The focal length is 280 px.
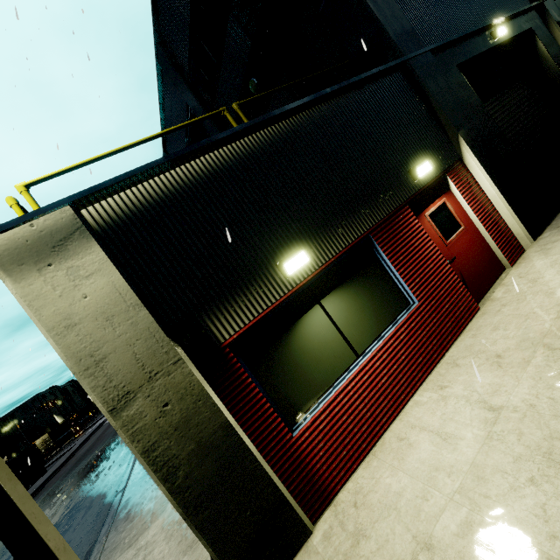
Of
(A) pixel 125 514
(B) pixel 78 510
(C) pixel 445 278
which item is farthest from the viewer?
(B) pixel 78 510

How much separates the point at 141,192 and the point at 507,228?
7.47 meters

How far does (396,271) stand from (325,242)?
1.45m

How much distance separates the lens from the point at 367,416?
4.18 meters

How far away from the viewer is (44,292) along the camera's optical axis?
3008 millimetres

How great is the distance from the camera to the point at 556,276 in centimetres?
470

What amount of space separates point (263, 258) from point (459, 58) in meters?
7.85

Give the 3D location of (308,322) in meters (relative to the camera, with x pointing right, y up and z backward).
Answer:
(0.44, -0.66, -4.33)

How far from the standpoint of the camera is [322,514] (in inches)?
145

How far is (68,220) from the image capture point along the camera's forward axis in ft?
10.6

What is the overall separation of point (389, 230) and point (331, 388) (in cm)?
297

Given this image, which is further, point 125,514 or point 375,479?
point 125,514

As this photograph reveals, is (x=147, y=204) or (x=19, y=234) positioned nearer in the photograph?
(x=19, y=234)

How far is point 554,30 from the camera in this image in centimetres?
935

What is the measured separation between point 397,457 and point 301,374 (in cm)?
157

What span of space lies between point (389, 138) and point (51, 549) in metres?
7.17

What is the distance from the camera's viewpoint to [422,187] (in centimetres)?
567

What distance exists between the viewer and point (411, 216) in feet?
17.7

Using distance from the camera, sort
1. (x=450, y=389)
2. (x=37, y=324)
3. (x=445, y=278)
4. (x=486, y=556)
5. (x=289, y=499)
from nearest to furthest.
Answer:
(x=486, y=556) → (x=37, y=324) → (x=289, y=499) → (x=450, y=389) → (x=445, y=278)

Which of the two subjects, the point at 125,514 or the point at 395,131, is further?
the point at 125,514

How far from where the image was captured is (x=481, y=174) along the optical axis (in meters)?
6.19

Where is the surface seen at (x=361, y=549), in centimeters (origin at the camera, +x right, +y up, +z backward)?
(84, -276, -287)

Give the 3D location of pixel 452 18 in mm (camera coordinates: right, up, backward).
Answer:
(4626, 6992, -7496)
